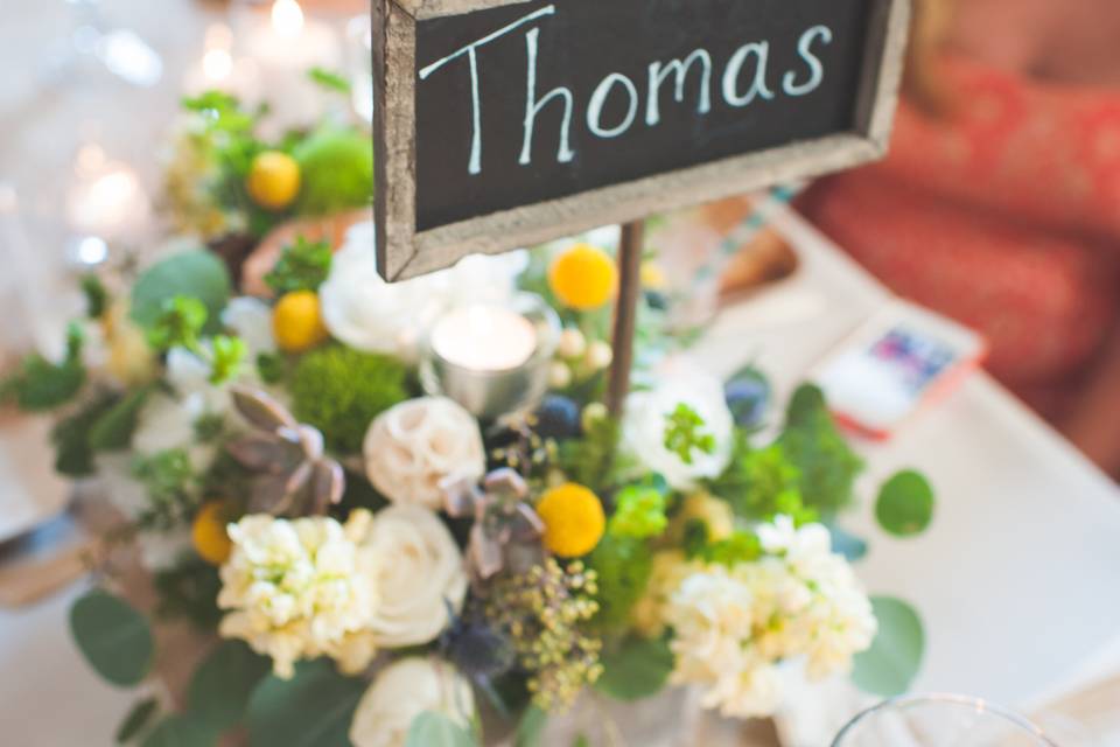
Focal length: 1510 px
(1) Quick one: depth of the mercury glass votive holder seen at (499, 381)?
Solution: roughly 74.8 cm
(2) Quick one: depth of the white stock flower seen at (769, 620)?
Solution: roughly 70.7 cm
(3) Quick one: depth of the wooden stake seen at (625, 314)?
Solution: roughly 72.3 cm
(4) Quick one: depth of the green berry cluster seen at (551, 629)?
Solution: roughly 69.3 cm
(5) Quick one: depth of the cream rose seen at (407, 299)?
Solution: roughly 77.4 cm
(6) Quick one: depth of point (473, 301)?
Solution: roughly 79.4 cm
